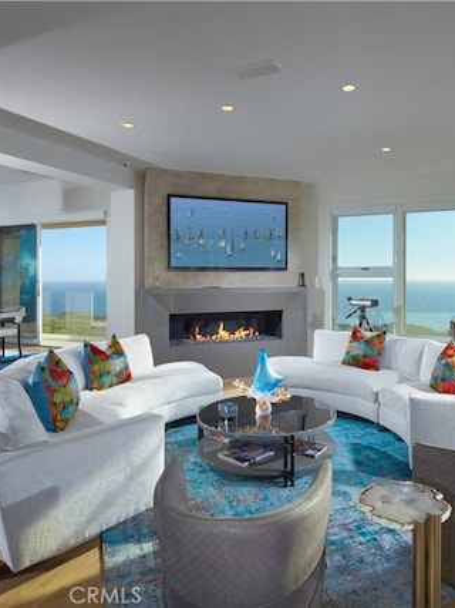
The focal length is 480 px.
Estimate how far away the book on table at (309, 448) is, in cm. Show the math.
Opposite edges: (295, 443), (327, 450)
Actual size ~ 22.7 cm
Size in the image = sqrt((327 - 295)**2 + (450 - 443)**2) = 33 px
Depth = focal length * actual size / size in the image = 480 * 22.7 / 33 = 330.2 cm
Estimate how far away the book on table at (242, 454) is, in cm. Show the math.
Opposite edges: (217, 455), (275, 455)
Actual size ~ 38.4 cm
Size in the image = 275 - 217 = 58 px
Depth = focal length * actual size / size in the image = 480 * 38.4 / 58 = 317.8 cm
